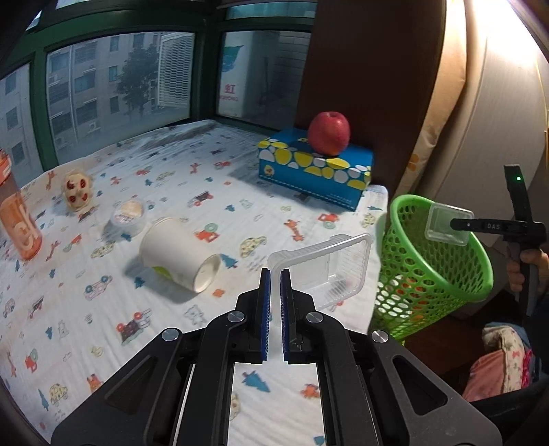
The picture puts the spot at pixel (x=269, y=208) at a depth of 0.380 m.
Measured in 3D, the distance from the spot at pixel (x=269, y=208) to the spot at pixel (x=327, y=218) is 0.105 m.
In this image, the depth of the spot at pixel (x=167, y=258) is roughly 0.213 m.
